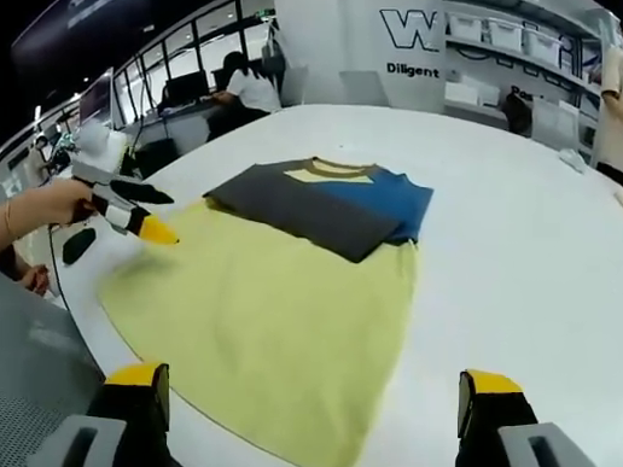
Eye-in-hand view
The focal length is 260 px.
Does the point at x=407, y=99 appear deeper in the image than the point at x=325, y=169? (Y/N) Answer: Y
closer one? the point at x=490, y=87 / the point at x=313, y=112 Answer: the point at x=313, y=112
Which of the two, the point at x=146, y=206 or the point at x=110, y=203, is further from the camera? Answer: the point at x=146, y=206
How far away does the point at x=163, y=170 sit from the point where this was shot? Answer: 62.6 cm
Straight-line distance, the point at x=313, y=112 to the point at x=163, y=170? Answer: 61.1 cm
